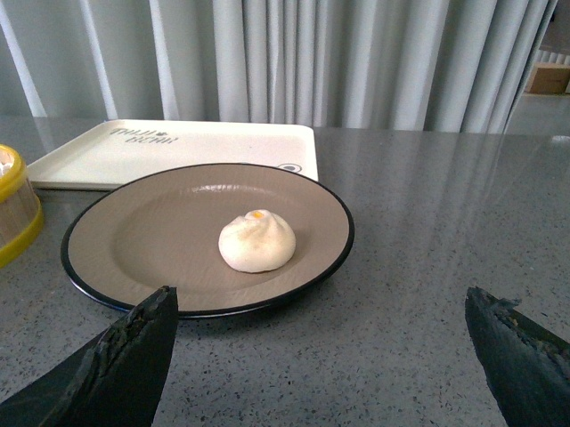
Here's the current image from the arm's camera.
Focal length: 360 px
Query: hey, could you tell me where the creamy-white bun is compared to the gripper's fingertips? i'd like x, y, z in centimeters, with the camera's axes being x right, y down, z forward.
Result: (-2.7, -0.5, 15.4)
